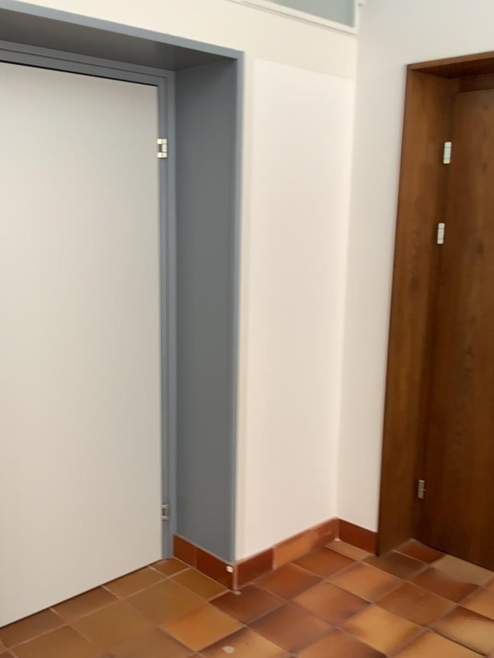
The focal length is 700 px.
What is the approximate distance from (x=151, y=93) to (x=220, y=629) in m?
2.15

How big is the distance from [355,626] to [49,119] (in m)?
2.26

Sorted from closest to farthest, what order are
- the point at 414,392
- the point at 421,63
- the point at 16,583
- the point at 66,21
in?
the point at 66,21 → the point at 16,583 → the point at 421,63 → the point at 414,392

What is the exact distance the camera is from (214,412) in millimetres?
2968

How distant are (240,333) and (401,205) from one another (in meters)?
0.90

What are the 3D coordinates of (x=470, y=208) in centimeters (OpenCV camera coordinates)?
(98, -53, 310)

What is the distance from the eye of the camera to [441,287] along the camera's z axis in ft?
10.6

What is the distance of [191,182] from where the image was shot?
288 cm

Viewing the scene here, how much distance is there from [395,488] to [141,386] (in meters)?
1.30

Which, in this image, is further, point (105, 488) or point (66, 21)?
point (105, 488)

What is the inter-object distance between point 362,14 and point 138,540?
2533 millimetres

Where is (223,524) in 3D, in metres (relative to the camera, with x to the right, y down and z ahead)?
(-0.10, 0.85, 3.02)

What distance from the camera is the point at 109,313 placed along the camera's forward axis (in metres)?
2.87

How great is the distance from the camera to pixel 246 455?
3002mm

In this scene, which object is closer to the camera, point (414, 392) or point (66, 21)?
point (66, 21)

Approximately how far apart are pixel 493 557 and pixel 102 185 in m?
2.35

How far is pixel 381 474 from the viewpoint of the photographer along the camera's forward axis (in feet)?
10.8

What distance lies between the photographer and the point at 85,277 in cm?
276

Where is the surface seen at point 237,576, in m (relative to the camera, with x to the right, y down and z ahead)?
(-0.04, 1.09, 3.04)

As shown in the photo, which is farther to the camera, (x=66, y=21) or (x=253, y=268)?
(x=253, y=268)

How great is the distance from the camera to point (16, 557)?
2.69 m

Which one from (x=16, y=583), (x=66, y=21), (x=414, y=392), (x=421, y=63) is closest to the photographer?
(x=66, y=21)

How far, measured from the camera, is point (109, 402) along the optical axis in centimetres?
293
